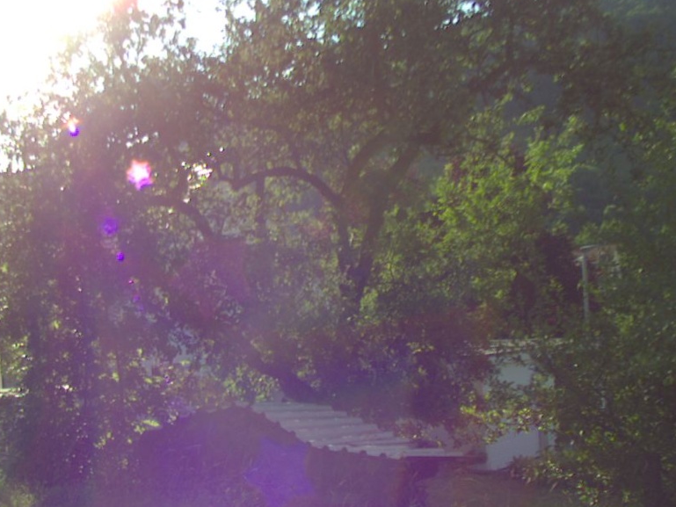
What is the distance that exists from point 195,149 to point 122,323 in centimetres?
226

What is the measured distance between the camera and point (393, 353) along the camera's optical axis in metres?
10.7

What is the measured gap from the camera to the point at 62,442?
878 centimetres

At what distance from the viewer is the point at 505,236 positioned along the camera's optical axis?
12.5m

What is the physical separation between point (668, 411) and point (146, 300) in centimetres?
459

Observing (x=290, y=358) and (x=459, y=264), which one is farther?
(x=459, y=264)

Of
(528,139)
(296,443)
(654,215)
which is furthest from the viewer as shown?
(528,139)

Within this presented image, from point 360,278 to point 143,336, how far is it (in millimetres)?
3585

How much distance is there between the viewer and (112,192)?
9.06m

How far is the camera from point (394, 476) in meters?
8.37

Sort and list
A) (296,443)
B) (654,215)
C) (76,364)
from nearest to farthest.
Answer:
(654,215) < (296,443) < (76,364)

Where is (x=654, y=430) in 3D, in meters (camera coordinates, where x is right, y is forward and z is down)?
(2.19, 6.79, 1.24)

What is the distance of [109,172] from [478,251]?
17.5ft

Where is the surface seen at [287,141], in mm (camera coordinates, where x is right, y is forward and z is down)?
(-653, 11277, -1362)

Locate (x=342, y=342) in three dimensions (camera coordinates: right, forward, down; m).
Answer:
(0.03, 10.60, 1.02)

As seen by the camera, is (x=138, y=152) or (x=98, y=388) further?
(x=98, y=388)

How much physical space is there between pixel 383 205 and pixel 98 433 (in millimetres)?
5479

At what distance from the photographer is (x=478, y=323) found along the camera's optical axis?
436 inches

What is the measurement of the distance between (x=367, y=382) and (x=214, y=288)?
252cm

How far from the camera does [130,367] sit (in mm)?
9851

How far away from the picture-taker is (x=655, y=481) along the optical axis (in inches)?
267

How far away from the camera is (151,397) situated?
9.18 metres
